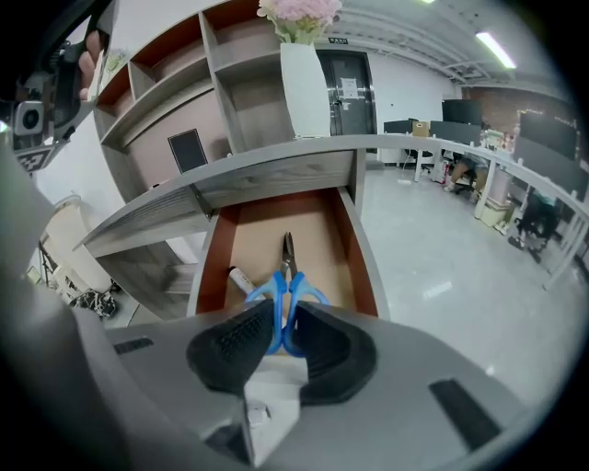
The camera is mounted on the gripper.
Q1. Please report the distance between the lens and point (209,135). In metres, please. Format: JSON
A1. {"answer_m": 0.414}

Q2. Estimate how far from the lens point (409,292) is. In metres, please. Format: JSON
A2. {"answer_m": 0.599}

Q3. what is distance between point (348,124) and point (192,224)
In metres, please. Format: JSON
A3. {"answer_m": 3.445}

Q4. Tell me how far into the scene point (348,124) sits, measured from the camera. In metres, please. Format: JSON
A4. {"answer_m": 2.332}

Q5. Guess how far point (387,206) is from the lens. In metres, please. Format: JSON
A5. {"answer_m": 1.342}

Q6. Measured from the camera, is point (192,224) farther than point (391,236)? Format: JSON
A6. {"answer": false}

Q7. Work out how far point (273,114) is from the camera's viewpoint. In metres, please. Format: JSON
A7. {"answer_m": 0.391}

